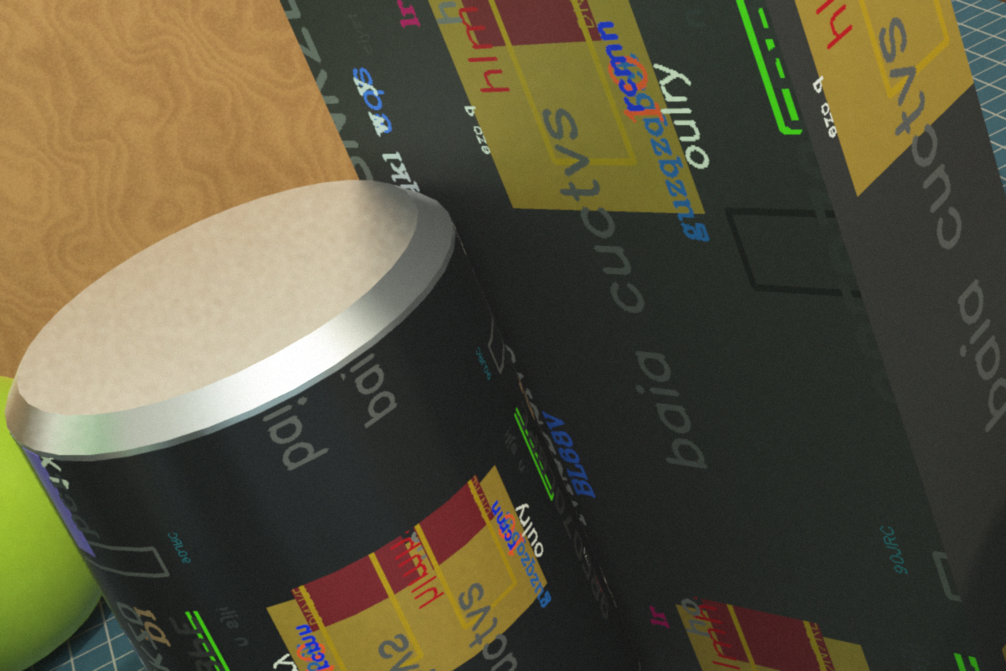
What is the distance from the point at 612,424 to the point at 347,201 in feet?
0.184

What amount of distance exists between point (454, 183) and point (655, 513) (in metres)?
0.065

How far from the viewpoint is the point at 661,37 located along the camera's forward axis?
0.255 meters

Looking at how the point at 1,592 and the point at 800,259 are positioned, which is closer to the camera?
the point at 800,259

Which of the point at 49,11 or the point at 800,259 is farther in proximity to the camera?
the point at 49,11

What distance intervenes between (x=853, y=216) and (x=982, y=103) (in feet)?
0.902

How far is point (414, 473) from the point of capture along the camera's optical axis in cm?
27.3

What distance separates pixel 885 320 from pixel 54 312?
69.5cm

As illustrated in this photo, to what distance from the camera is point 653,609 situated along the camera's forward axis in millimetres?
335

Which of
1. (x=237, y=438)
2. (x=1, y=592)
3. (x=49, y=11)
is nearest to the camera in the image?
(x=237, y=438)

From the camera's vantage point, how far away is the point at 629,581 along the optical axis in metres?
0.335

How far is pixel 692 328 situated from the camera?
0.934 feet

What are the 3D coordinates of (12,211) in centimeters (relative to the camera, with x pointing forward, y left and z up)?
(88.3, 22.6, 5.7)

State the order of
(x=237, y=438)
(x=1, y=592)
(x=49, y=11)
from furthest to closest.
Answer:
(x=49, y=11), (x=1, y=592), (x=237, y=438)

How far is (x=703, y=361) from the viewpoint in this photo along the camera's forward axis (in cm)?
28.8

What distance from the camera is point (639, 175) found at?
0.273 meters

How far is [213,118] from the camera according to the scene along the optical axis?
897 millimetres

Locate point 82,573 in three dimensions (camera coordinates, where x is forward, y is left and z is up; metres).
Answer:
(0.421, 0.093, -0.052)

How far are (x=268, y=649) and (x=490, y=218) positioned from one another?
0.248ft

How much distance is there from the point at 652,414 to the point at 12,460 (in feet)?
0.554

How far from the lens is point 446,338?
0.276 meters

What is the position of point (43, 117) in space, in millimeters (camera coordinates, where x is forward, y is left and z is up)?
(873, 209, 99)
